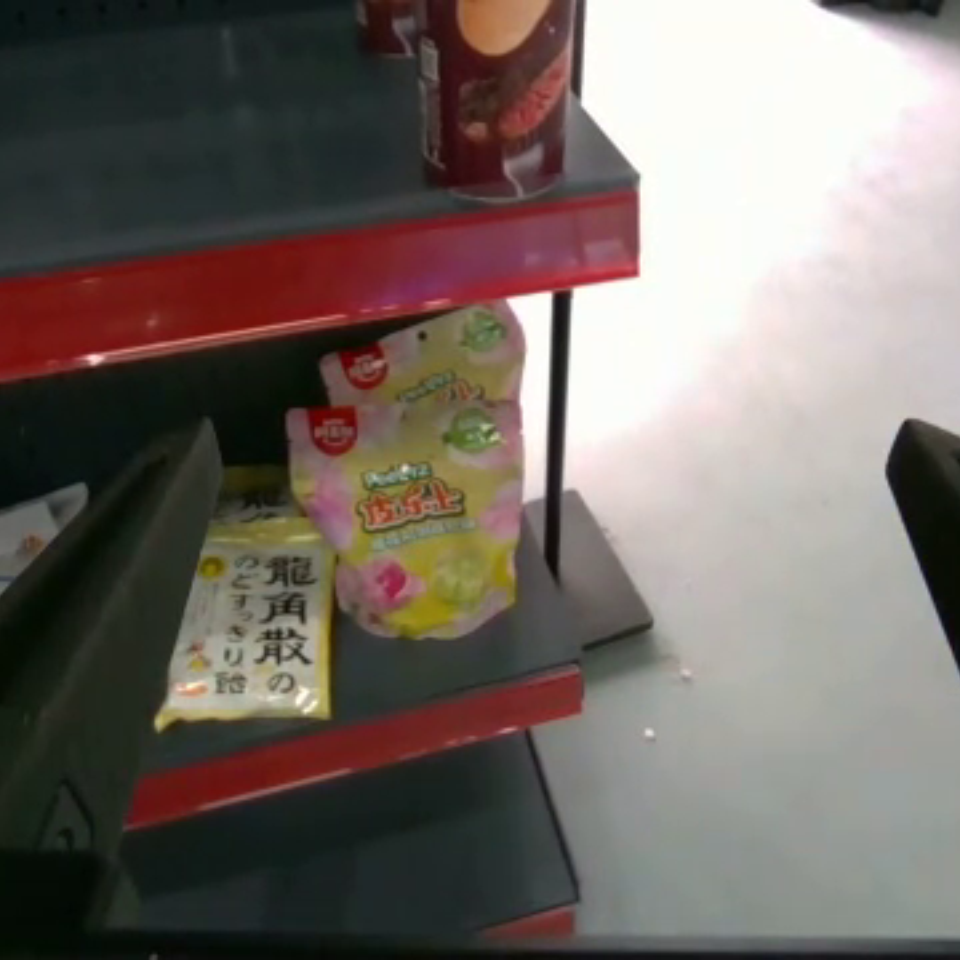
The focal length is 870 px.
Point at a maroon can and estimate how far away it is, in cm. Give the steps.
Position in the image: (489, 150)
Edges: (425, 100), (566, 100)
Span in the image = 566 - 425 = 141 px
True span: about 5.9 cm
Distance from the camera = focal length * true span / span in the image = 870 * 5.9 / 141 = 36.4 cm
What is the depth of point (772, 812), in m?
1.239
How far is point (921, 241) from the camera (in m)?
2.142
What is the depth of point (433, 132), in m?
0.379
